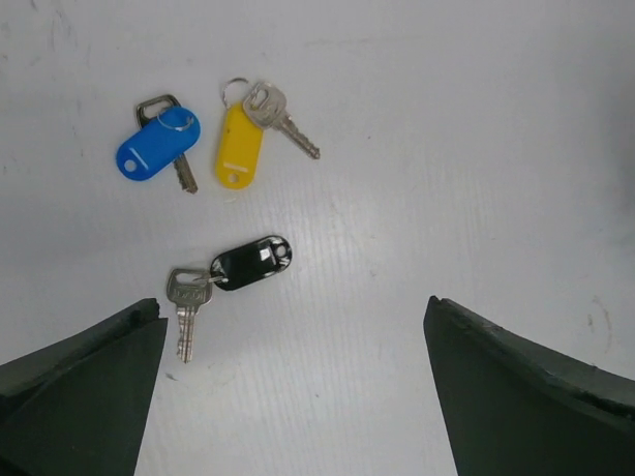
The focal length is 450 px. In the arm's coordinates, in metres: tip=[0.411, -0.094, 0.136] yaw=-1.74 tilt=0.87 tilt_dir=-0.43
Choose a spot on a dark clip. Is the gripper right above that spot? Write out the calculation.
Dark clip: at (260, 259)
Going straight down, the gripper lands at: (246, 277)
Gap right in the image ≈ 0.008 m
Gap up in the image ≈ 0.011 m
Image right, in the arm's axes = (cos(yaw), sin(yaw)) = (cos(-1.74), sin(-1.74)) = (-0.168, -0.986)
Image up, in the arm's axes = (-sin(yaw), cos(yaw)) = (0.986, -0.168)
Move = gap right × image right + gap up × image up = 0.008 × (-0.168, -0.986) + 0.011 × (0.986, -0.168) = (0.010, -0.010) m
New position = tip + move = (0.411, -0.094) + (0.010, -0.010) = (0.421, -0.104) m
Distance to move = √(0.010² + (-0.010)²) = 0.014 m
Lined up (within 0.02 m)? 0.014 < 0.02, so yes
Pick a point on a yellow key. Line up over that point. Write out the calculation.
Yellow key: at (241, 134)
Going straight down, the gripper lands at: (246, 277)
Gap right in the image ≈ -0.002 m
Gap up in the image ≈ 0.079 m
Image right, in the arm's axes = (cos(yaw), sin(yaw)) = (cos(-1.74), sin(-1.74)) = (-0.168, -0.986)
Image up, in the arm's axes = (-sin(yaw), cos(yaw)) = (0.986, -0.168)
Move = gap right × image right + gap up × image up = -0.002 × (-0.168, -0.986) + 0.079 × (0.986, -0.168) = (0.078, -0.011) m
New position = tip + move = (0.411, -0.094) + (0.078, -0.011) = (0.489, -0.105) m
Distance to move = √(0.078² + (-0.011)²) = 0.079 m
Lined up before moving (within 0.02 m)? 0.079 ≥ 0.02, so no
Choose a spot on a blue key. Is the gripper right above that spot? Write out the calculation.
Blue key: at (168, 135)
Going straight down, the gripper lands at: (246, 277)
Gap right in the image ≈ -0.041 m
Gap up in the image ≈ 0.076 m
Image right, in the arm's axes = (cos(yaw), sin(yaw)) = (cos(-1.74), sin(-1.74)) = (-0.168, -0.986)
Image up, in the arm's axes = (-sin(yaw), cos(yaw)) = (0.986, -0.168)
Move = gap right × image right + gap up × image up = -0.041 × (-0.168, -0.986) + 0.076 × (0.986, -0.168) = (0.082, 0.028) m
New position = tip + move = (0.411, -0.094) + (0.082, 0.028) = (0.493, -0.066) m
Distance to move = √(0.082² + 0.028²) = 0.087 m
Lined up (within 0.02 m)? 0.087 ≥ 0.02, so no
